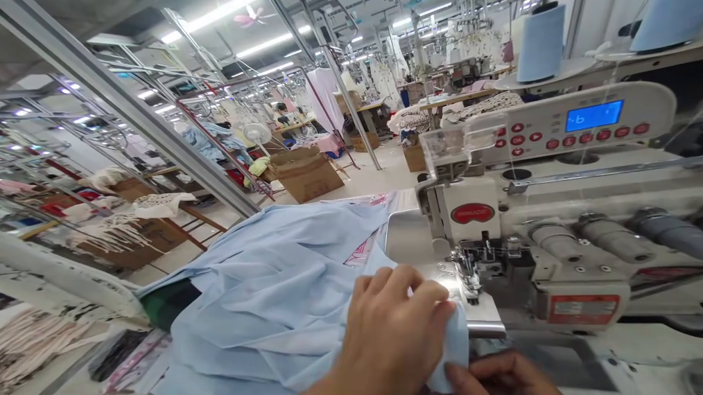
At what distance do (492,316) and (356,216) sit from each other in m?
0.353

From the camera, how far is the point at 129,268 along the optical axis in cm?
232.2

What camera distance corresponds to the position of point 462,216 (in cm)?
17.2

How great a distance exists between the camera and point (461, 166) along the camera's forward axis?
0.139 metres

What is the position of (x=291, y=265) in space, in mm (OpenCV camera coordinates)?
(-110, 168, 417)

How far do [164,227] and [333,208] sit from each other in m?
2.587

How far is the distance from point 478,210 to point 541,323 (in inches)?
7.59

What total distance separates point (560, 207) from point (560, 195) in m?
0.015

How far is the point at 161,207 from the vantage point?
5.253 ft

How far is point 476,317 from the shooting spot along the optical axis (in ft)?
0.596

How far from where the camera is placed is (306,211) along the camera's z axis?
0.550 metres

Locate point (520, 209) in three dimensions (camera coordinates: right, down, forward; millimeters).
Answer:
(138, 13, 163)

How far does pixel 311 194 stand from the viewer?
2440 mm

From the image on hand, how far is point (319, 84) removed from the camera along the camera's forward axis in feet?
9.248

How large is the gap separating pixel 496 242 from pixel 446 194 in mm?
70

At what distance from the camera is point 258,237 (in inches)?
20.54

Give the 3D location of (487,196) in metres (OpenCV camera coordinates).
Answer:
(0.109, -0.001, 0.162)

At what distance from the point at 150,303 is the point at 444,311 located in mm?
544
